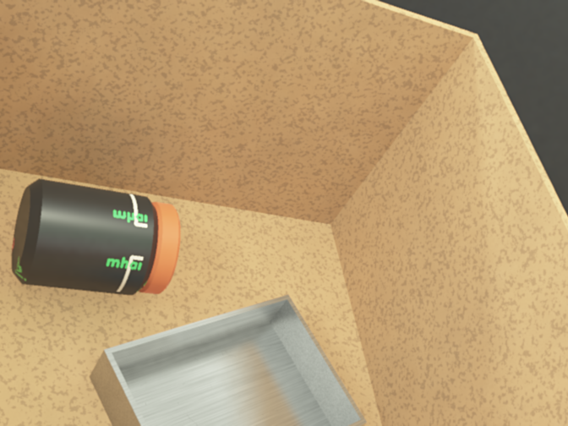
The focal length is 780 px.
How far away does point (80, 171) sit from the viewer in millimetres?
587

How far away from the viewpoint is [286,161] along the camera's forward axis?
0.616 m

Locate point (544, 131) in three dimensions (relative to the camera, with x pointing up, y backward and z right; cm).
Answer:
(8.5, -80.6, 27.2)

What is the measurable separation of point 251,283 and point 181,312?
0.224 ft

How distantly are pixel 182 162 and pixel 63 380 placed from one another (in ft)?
0.616

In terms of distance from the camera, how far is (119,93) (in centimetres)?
53.5

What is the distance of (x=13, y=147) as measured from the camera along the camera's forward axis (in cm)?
55.8

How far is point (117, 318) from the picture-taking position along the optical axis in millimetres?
535

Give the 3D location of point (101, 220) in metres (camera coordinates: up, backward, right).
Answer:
(-0.004, -0.495, -0.114)

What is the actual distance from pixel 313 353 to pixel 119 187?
0.197 metres

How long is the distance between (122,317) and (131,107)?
0.144 m

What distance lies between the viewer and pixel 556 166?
80.5 cm

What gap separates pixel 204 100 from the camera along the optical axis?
1.810 feet

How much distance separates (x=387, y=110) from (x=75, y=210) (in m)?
0.242

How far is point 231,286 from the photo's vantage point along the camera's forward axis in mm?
596

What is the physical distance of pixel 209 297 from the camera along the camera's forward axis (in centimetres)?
58.0

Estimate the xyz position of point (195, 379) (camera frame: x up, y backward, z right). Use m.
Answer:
(-0.112, -0.527, -0.059)

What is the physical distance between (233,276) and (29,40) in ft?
0.740
